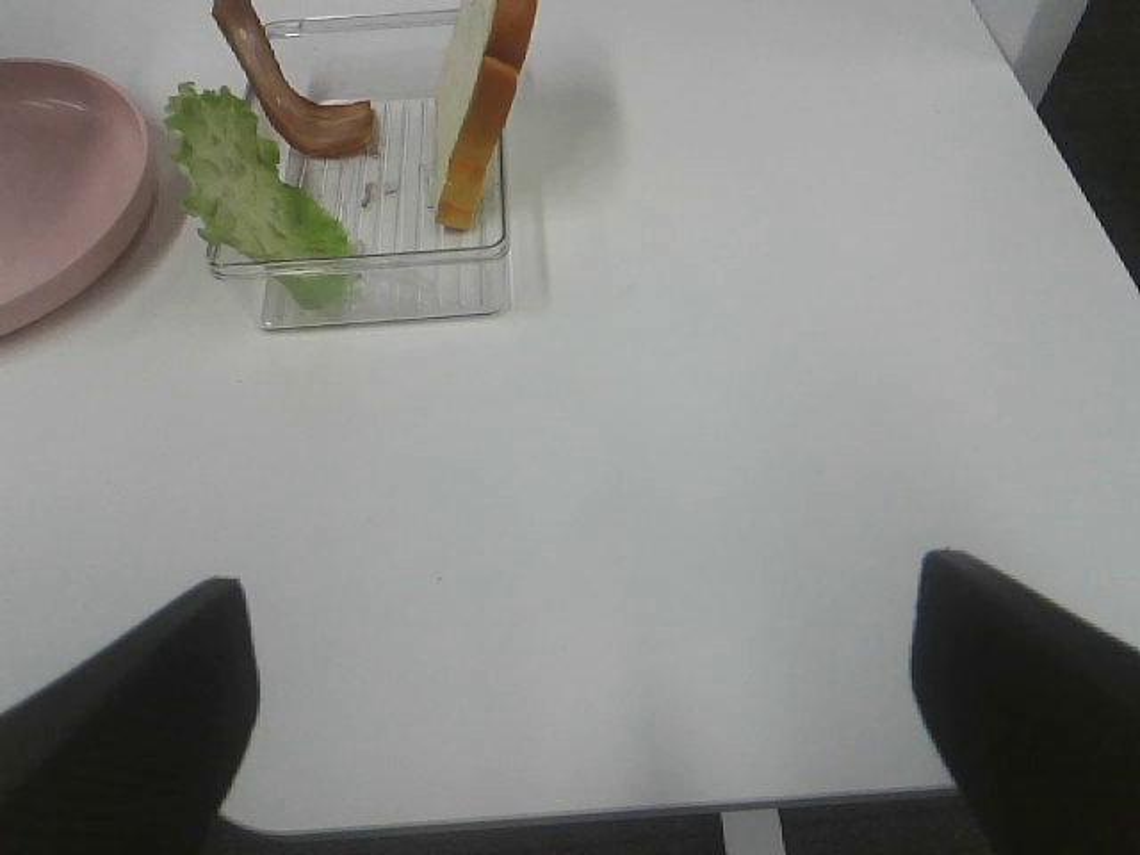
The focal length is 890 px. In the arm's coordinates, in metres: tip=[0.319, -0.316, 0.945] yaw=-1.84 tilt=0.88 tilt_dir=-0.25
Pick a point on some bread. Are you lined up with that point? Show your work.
Bread: at (488, 45)
Spot straight below the gripper: (573, 791)
Error right in the image ≈ -0.033 m
Error up in the image ≈ 0.281 m
Image right, in the arm's axes = (cos(yaw), sin(yaw)) = (cos(-1.84), sin(-1.84)) = (-0.266, -0.964)
Image up, in the arm's axes = (-sin(yaw), cos(yaw)) = (0.964, -0.266)
Move = error right * image right + error up * image up = -0.033 * (-0.266, -0.964) + 0.281 * (0.964, -0.266) = (0.280, -0.043) m
Goal = tip + move = (0.319, -0.316) + (0.280, -0.043) = (0.599, -0.359) m
Length of the move = sqrt(0.280^2 + (-0.043)^2) = 0.283 m
Lined up (within 0.02 m)? 0.283 >= 0.02, so no
